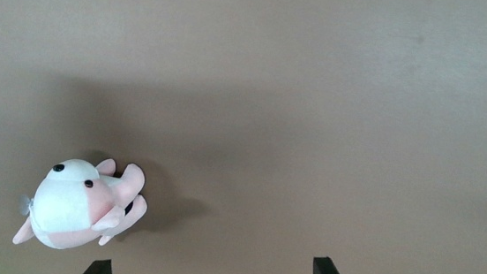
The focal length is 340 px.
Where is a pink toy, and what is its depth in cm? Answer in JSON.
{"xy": [81, 204], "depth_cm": 42.9}
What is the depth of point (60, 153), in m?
0.593
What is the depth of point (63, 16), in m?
0.541
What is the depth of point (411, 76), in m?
0.447
